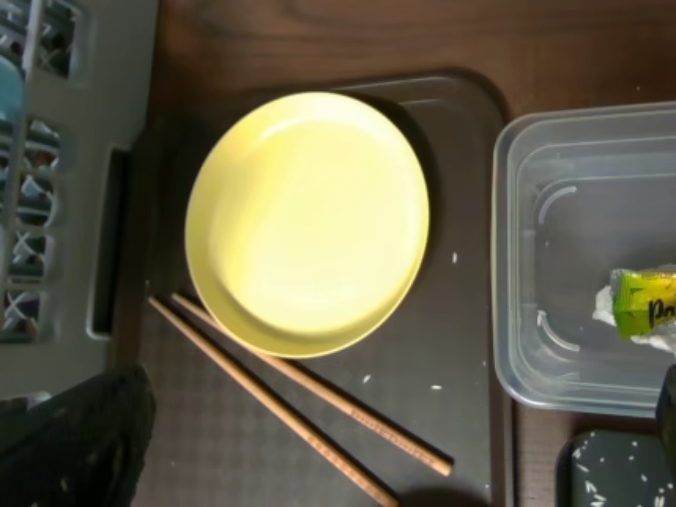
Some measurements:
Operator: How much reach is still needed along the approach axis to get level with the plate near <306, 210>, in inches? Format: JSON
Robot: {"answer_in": 10.8}
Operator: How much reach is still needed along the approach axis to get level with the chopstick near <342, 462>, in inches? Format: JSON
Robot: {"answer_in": 6.6}
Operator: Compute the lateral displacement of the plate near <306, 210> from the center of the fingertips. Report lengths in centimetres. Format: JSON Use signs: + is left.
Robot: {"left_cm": 6.9}
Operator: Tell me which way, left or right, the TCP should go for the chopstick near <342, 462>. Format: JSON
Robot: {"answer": "left"}
